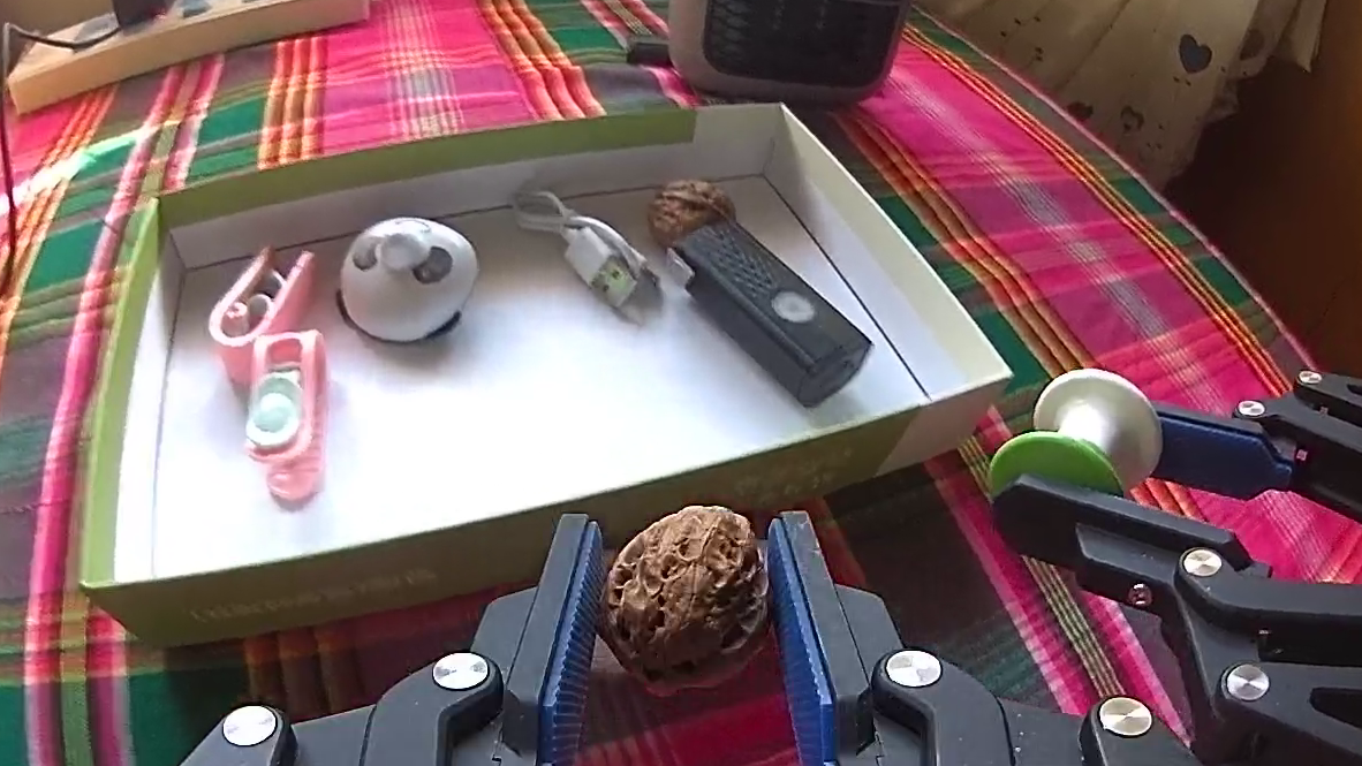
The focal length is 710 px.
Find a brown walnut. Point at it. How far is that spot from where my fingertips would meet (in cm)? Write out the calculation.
Where the fingertips would meet: at (680, 538), depth ≈ 13.1 cm
Brown walnut: at (686, 594), depth ≈ 9.8 cm
Ahead = object depth - fingertip depth = 9.8 - 13.1 = -3.3 cm
Right of the fingertips ≈ 0.1 cm
Down from the fingertips ≈ 0.0 cm
Distance = √(ahead² + right² + down²) = √((-3.3)² + 0.1² + 0.0²) = 3.3 cm
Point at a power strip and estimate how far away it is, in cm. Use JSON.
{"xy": [189, 25], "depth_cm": 31.0}
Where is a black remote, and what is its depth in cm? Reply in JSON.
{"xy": [770, 312], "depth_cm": 20.5}
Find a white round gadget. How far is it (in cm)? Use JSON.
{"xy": [409, 277], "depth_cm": 20.0}
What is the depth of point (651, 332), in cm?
22.3
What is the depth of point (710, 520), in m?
0.109
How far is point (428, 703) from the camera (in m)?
0.071
